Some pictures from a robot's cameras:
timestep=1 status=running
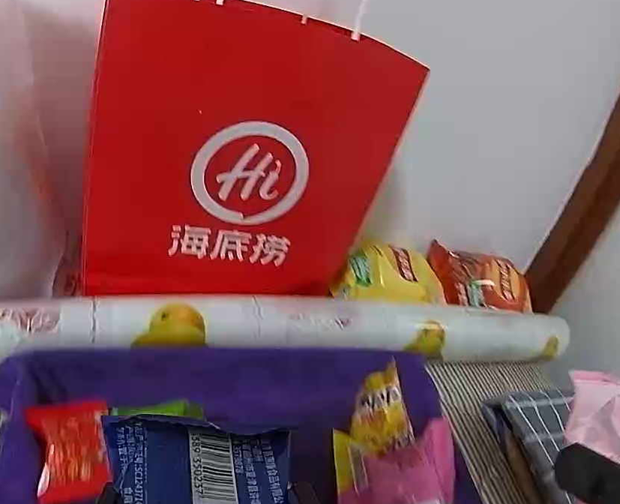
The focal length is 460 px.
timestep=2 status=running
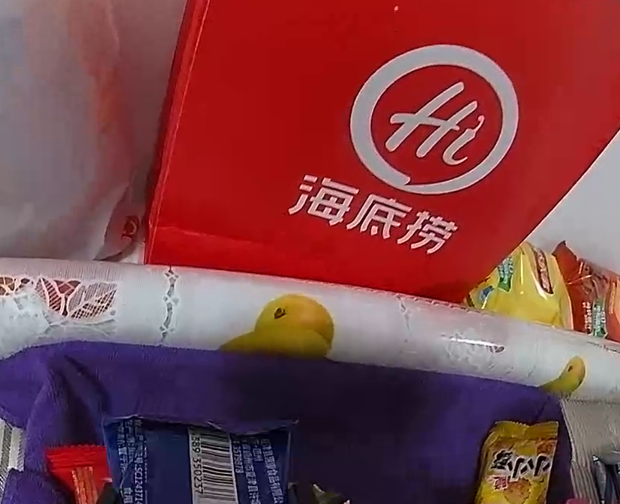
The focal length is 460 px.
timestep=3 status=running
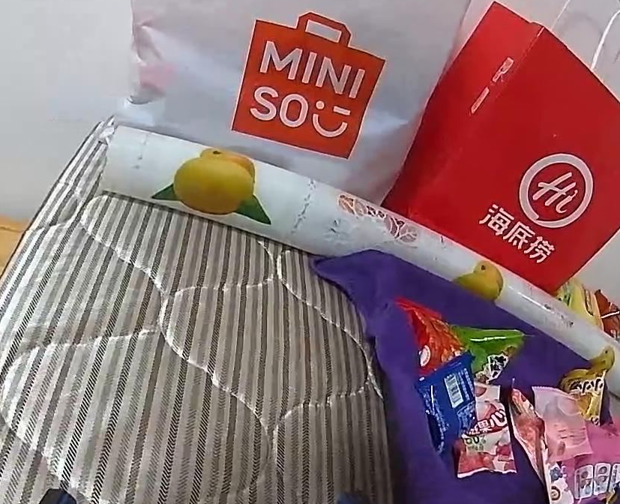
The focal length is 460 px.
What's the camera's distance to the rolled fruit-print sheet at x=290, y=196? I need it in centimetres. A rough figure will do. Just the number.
34
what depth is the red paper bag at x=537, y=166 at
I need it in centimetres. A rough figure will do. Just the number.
39
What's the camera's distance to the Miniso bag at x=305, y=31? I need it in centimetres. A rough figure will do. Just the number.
29
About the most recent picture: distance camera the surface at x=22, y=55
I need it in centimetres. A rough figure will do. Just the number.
39
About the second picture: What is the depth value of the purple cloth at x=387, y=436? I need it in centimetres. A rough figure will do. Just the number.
25
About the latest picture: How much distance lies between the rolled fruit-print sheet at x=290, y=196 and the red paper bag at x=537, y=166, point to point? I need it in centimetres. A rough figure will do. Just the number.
24
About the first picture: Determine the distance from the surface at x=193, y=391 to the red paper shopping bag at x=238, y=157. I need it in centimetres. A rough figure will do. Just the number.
18
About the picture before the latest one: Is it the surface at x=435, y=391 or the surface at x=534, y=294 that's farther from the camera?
surface at x=534, y=294
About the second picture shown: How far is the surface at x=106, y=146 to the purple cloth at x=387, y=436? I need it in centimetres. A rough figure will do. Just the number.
22
